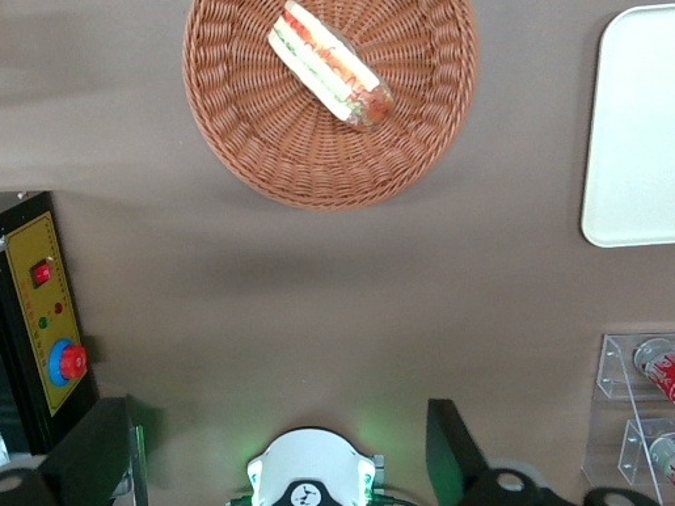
Question: At what distance from the camera does the black control box at [33, 316] appear? Report lengths in inches. Reply in plain English.
Answer: 22.1 inches.

Question: So how far away from us is pixel [292, 216] in this picture? Report lengths in inches. Reply in plain English.
Answer: Pixel [292, 216] sits about 24.5 inches away.

Question: Estimate the camera's range to pixel [38, 257]. Report lengths in inches. Reply in plain English.
Answer: Looks like 22.6 inches.

Question: In the actual world, pixel [598, 269] is how far from the black control box at [33, 316]? Report lengths in inches. Reply in plain English.
Answer: I'd say 26.7 inches.

Question: I'd like the distance from the camera to pixel [46, 413]. Report lengths in inches. Reply in plain English.
Answer: I'd say 23.2 inches.

Question: Please tell me the depth of pixel [598, 269] as seen from the camera. Report lengths in inches. Reply in plain English.
Answer: 25.5 inches from the camera.

Question: When you look at this photo, can you tell me which of the two, pixel [135, 279] or pixel [412, 85], is positioned farther away from the camera that took it? Reply in plain English.
Answer: Pixel [135, 279] is the more distant one.

